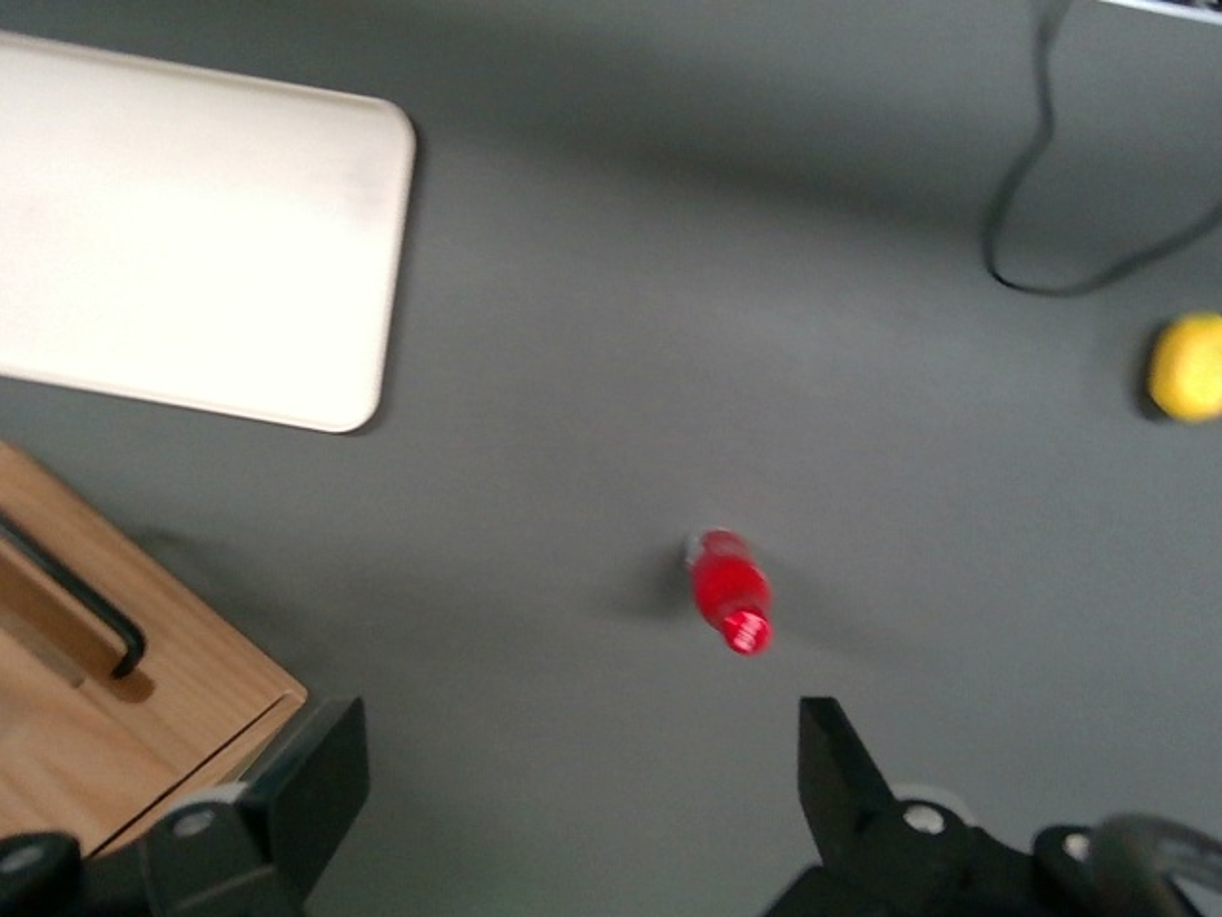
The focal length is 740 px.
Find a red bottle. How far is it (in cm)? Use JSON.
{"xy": [732, 591], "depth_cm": 47.4}
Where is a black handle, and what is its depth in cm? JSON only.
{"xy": [134, 639], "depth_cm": 49.6}
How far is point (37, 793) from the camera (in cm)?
39.2
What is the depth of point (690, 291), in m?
0.60
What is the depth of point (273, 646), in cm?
63.7
